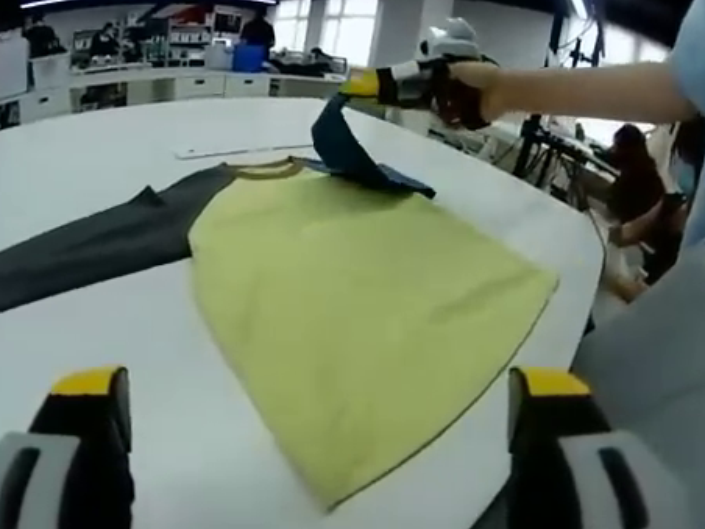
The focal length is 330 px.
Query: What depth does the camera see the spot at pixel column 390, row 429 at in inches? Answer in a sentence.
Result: The picture puts the spot at pixel column 390, row 429 at a depth of 7.1 inches.
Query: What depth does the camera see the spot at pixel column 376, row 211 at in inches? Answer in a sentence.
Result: The picture puts the spot at pixel column 376, row 211 at a depth of 16.3 inches.
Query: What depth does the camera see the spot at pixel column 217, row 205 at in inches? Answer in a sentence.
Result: The picture puts the spot at pixel column 217, row 205 at a depth of 14.2 inches.
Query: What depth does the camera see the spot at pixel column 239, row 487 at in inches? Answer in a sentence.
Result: The picture puts the spot at pixel column 239, row 487 at a depth of 5.3 inches.
